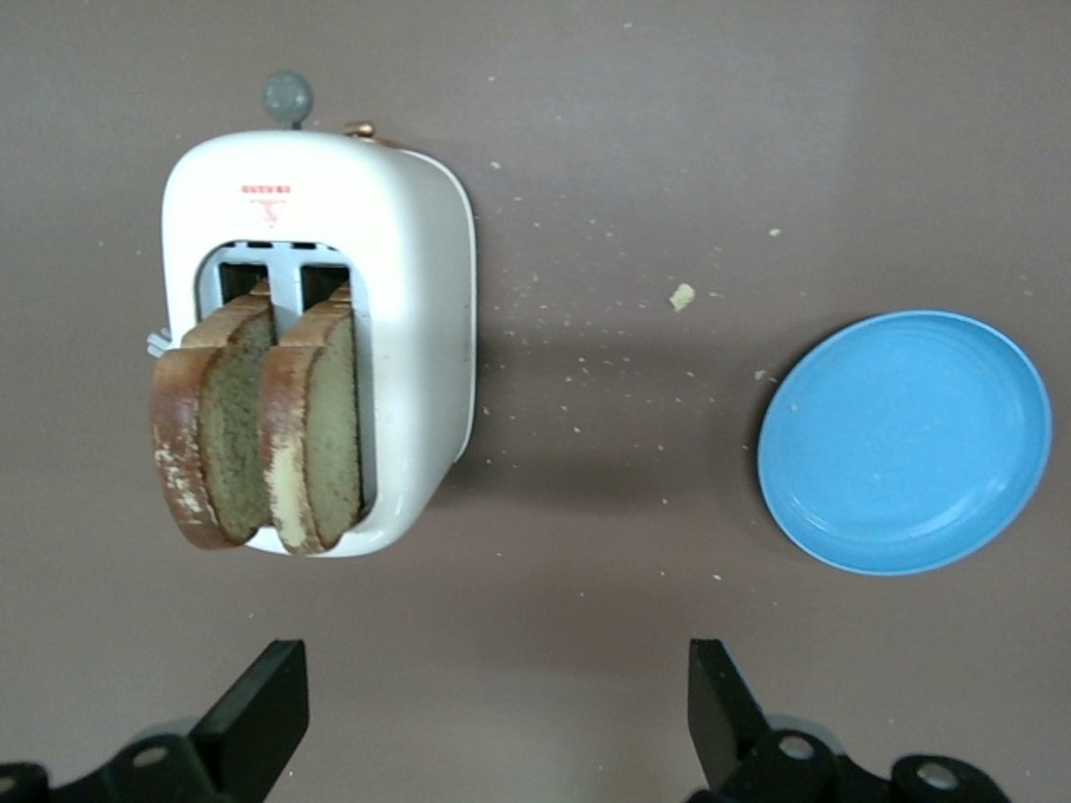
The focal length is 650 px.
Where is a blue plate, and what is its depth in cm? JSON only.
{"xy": [906, 439], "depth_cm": 47.0}
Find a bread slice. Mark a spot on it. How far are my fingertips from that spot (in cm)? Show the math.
Where the fingertips would meet: at (500, 653), depth: about 16.4 cm
Bread slice: at (310, 452), depth: about 27.0 cm
Ahead = object depth - fingertip depth = 27.0 - 16.4 = 10.6 cm
Right of the fingertips: about -8.6 cm
Down from the fingertips: about -4.4 cm
Total distance = sqrt(ahead^2 + right^2 + down^2) = sqrt(10.6^2 + (-8.6)^2 + (-4.4)^2) = 14.3 cm
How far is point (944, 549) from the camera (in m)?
0.48
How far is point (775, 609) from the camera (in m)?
0.52
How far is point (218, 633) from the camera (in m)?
0.57
